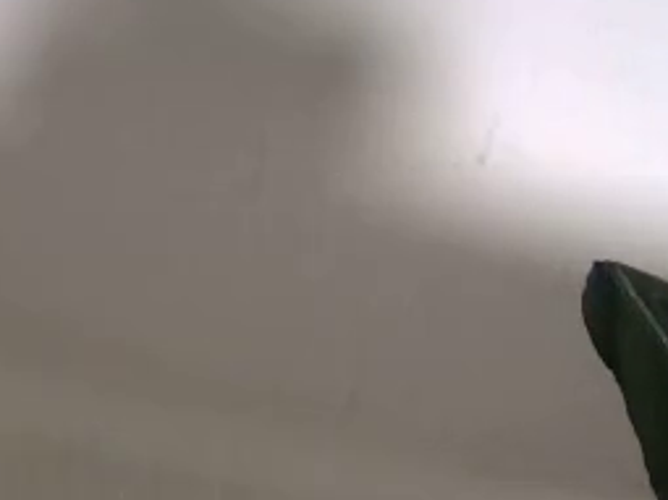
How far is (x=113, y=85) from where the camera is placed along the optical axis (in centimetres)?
27.0

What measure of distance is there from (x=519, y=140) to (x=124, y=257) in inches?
5.18

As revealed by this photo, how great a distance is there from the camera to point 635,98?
11.43 inches

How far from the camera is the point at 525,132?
0.286 m

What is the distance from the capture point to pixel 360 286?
0.923ft

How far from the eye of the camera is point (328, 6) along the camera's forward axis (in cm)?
27.8

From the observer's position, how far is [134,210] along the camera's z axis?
0.272 m

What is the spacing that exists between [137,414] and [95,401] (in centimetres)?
1.4

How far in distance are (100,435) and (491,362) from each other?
0.129m

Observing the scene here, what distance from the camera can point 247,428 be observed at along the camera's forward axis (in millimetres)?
277

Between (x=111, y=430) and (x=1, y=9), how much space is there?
14.0 centimetres

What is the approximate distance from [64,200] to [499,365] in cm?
15.1

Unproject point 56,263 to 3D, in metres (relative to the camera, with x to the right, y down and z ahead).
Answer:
(-0.090, 0.004, 0.269)

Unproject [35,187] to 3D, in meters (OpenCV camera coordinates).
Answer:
(-0.097, -0.021, 0.268)

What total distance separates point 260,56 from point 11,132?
0.083 meters

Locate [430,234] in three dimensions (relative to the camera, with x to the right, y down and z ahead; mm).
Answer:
(30, -5, 284)

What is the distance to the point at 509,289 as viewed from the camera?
28.7 centimetres

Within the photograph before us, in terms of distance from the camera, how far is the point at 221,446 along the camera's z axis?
0.904 feet
